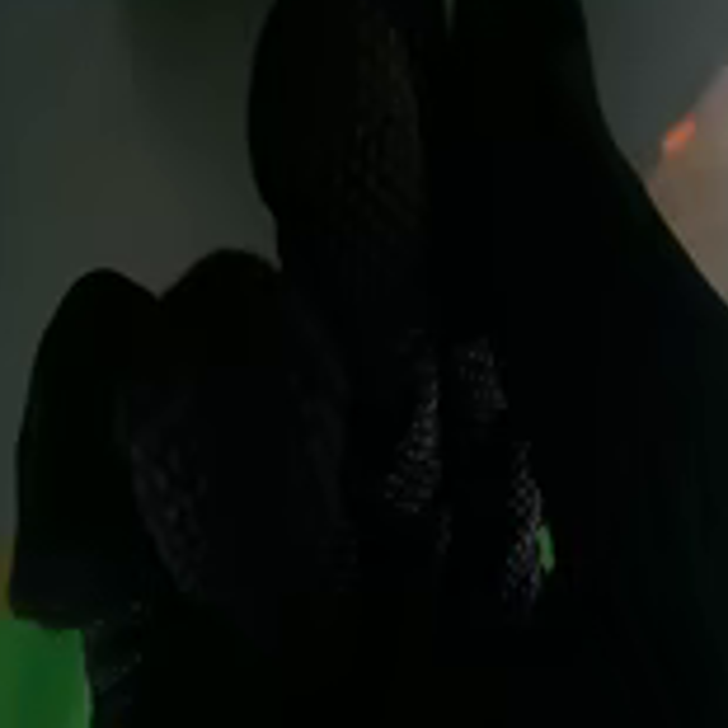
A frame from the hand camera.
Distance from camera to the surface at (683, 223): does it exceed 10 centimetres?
Yes
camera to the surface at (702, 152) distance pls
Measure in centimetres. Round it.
Around 25 centimetres.
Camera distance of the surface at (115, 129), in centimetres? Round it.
Roughly 13 centimetres.
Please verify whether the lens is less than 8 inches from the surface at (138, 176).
Yes
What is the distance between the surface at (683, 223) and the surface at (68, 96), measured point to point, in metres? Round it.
Roughly 0.31 metres.
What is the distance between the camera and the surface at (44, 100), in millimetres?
Roughly 116 millimetres from the viewpoint.
